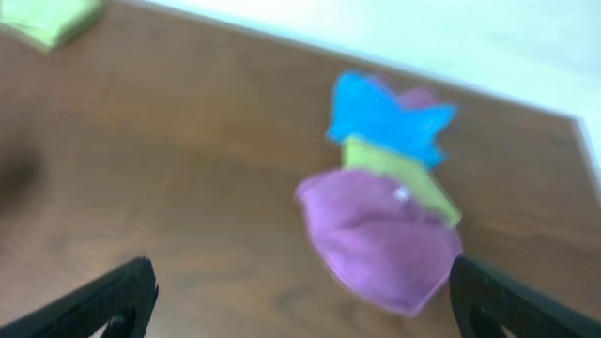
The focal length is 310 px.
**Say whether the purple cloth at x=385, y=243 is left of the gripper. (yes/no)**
No

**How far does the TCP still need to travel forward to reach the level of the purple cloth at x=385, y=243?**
30.0cm

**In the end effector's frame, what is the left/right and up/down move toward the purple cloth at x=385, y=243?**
Right: 13.0cm, down: 22.4cm

